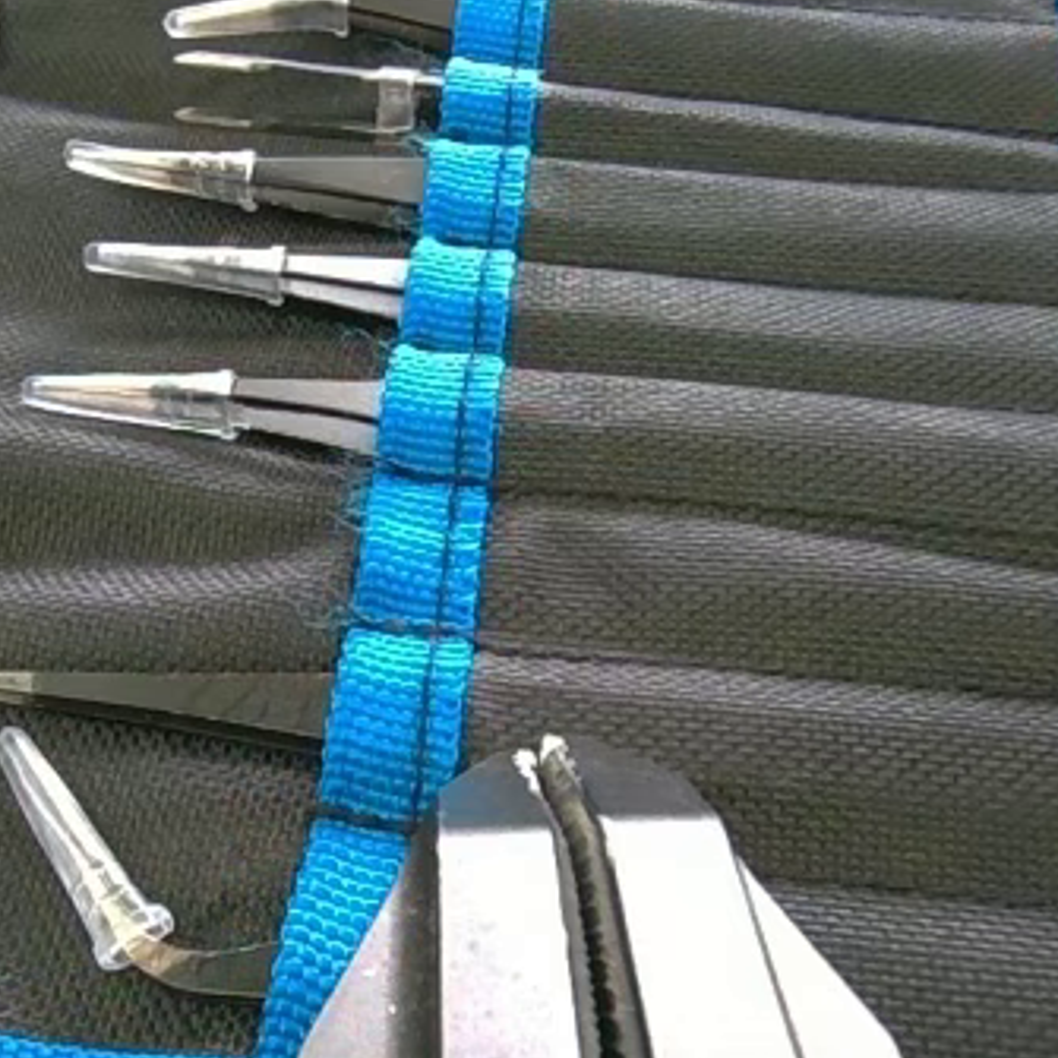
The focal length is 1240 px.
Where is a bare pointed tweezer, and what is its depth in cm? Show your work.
Position in the image: (364, 282)
Edges: (86, 262), (404, 288)
Size in pixels = √((404 − 86)² + (288 − 262)²) = 319 px
True size ≈ 4.0 cm
Distance from the camera = focal length × true size / size in pixels = 1240 × 4.0 / 319 = 15.5 cm
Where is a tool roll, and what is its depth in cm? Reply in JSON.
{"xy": [825, 468], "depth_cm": 13.1}
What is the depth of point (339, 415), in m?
0.135
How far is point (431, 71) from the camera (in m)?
0.172
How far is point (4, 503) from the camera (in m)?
0.130
